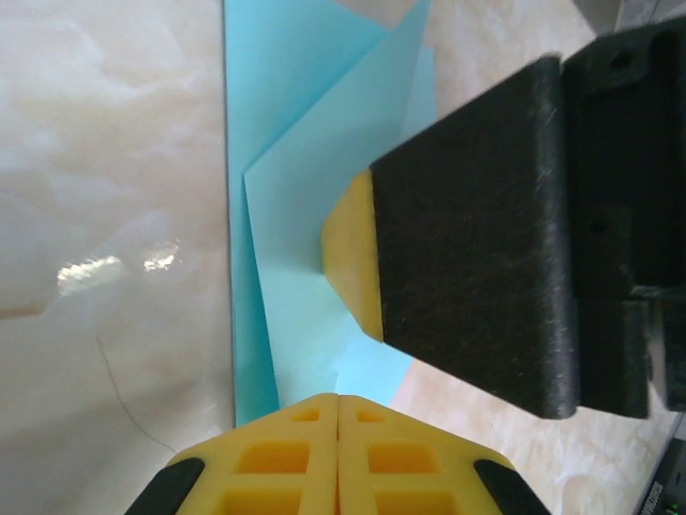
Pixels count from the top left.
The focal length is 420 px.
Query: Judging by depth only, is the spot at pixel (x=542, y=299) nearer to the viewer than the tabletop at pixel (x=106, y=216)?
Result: yes
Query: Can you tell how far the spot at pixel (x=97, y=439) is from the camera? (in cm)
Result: around 9.1 centimeters
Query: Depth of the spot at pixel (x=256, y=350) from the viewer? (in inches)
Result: around 4.6 inches
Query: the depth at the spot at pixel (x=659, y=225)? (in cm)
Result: around 5.8 centimeters
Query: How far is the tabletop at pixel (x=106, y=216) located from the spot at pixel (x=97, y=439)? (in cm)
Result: around 4.9 centimeters
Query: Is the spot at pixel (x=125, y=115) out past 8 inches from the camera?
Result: no
